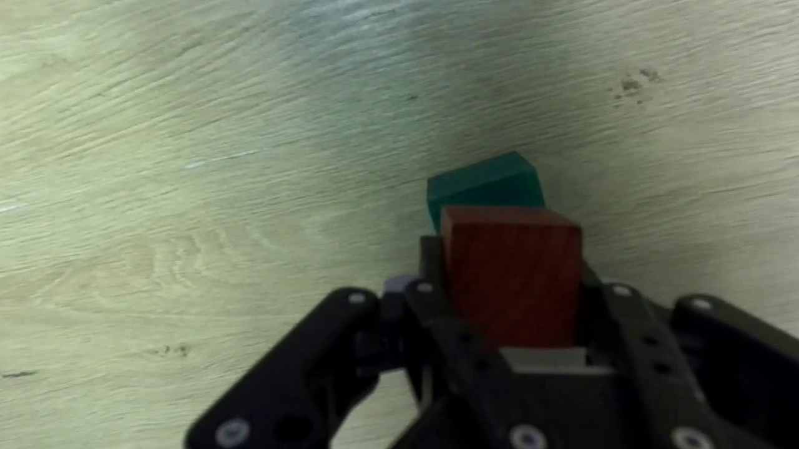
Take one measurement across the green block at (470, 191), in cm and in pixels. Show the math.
Actual size: about 4.9 cm
Endpoints: (426, 201), (538, 177)
Size in pixels = sqrt((538 - 426)^2 + (201 - 177)^2) = 115 px
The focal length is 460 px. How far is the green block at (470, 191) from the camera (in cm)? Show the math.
Depth = focal length * actual size / size in pixels = 460 * 4.9 / 115 = 19.6 cm
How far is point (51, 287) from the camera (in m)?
0.285
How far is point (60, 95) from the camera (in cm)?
25.0
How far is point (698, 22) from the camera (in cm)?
22.3
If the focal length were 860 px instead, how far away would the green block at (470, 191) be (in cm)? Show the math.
Depth = focal length * actual size / size in pixels = 860 * 4.9 / 115 = 36.6 cm
